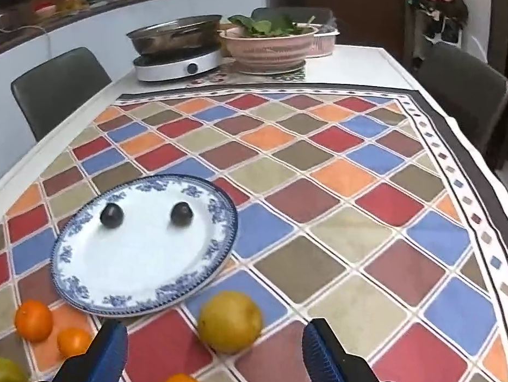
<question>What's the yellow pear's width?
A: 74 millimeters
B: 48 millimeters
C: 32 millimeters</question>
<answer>B</answer>
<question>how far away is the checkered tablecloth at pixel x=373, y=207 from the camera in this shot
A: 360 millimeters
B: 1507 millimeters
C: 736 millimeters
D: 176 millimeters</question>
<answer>A</answer>
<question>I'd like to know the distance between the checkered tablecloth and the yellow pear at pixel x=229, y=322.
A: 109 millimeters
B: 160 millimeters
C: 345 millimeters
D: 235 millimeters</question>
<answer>D</answer>
